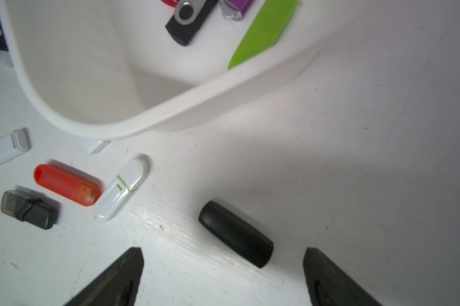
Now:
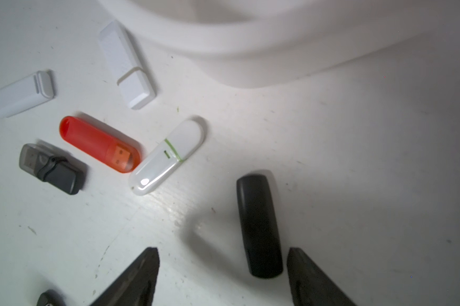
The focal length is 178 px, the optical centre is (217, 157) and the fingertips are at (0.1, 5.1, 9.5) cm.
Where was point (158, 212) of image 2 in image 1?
[118, 235]
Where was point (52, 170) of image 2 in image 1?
[29, 211]
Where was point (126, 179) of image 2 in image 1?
[90, 211]
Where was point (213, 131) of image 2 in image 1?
[155, 164]
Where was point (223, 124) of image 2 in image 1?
[161, 158]
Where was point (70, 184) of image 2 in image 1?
[45, 221]
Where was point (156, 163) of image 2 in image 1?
[112, 195]
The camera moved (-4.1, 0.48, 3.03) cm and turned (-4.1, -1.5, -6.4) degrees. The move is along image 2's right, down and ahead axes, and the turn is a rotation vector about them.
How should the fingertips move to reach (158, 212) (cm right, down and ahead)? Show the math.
Match in image 1: (118, 235)
Lens distortion: small
With the camera's turn undone = (118, 235) rotated by (4.1, 1.5, 6.4) degrees = (119, 209)
Disparity in x = 119 - 158 = -39 px
Pixels from centre = 119 - 217 = -98 px
Depth = (focal length × move right - pixels from centre × move ahead) / disparity = (178 × (-4.1) - (-98) × 3.03) / (-39) = (-729.8 - (-296.94)) / (-39) = -432.86 / (-39) = 11.1 cm
Right of the camera ≈ -3.7 cm
Down from the camera ≈ 3.2 cm
Offset = (right, down, depth) - fingertips = (-3.7, 3.2, 11.1) - (0.1, 5.1, 9.5) = (-3.8, -1.9, 1.6) cm
Between the fingers? no
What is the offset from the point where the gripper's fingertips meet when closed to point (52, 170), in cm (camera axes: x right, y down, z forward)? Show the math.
Match in image 1: (29, 211)
Lens distortion: small
With the camera's turn undone = (29, 211) rotated by (4.1, 1.5, 6.4) degrees = (37, 176)
Disparity in x = 37 - 52 = -15 px
Pixels from centre = 37 - 217 = -180 px
Depth = (focal length × move right - pixels from centre × move ahead) / disparity = (178 × (-4.1) - (-180) × 3.03) / (-15) = (-729.8 - (-545.4)) / (-15) = -184.4 / (-15) = 12.3 cm
Right of the camera = (x - centre x) × depth / focal length = (52 - 217) × 12.3 / 178 = -11.4 cm
Down from the camera = (y - centre y) × depth / focal length = (170 - 157) × 12.3 / 178 = 0.9 cm
Offset = (right, down, depth) - fingertips = (-11.4, 0.9, 12.3) - (0.1, 5.1, 9.5) = (-11.5, -4.2, 2.8) cm
Between the fingers? no
